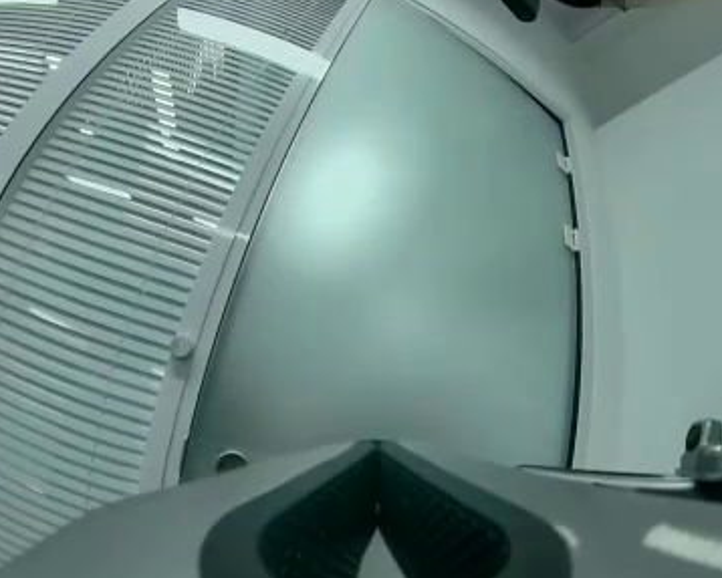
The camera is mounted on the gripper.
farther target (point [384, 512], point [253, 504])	point [384, 512]
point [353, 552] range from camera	8.5 centimetres
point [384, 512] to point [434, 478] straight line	3.6 centimetres
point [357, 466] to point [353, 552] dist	3.2 centimetres
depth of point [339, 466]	8.8 centimetres
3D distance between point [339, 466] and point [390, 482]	2.0 centimetres
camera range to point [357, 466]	9.3 centimetres
